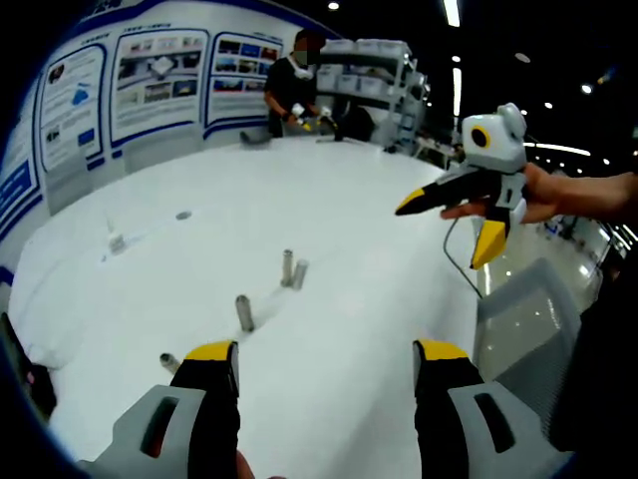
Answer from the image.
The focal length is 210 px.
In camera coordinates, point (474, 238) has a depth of 520 mm.
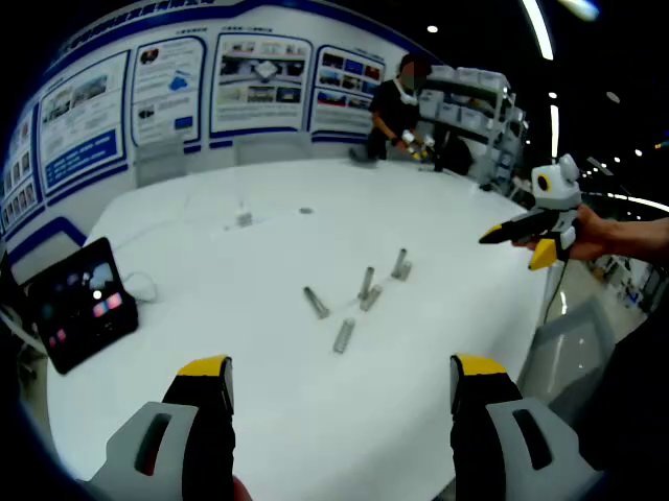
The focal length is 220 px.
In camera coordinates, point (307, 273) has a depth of 376 mm.
